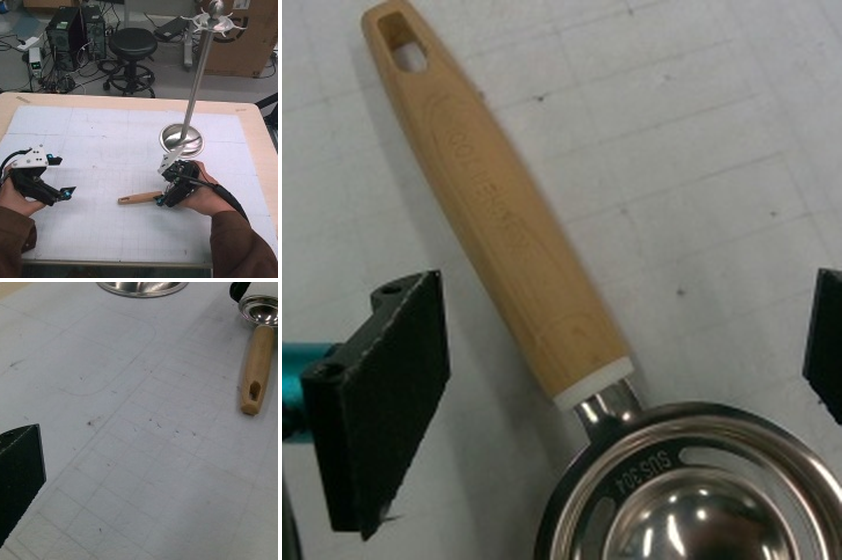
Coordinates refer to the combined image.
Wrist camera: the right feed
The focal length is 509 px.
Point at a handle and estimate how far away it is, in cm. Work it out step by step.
Position in the image: (499, 211)
Edges: (448, 221), (527, 175)
Size in the image = sqrt((527 - 448)^2 + (221 - 175)^2) = 91 px
True size: about 2.2 cm
Depth = focal length * true size / size in the image = 509 * 2.2 / 91 = 12.3 cm
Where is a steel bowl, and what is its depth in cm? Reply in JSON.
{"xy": [698, 500], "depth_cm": 11.4}
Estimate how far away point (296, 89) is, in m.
0.147
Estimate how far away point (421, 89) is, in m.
0.128
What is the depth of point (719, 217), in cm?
13.9
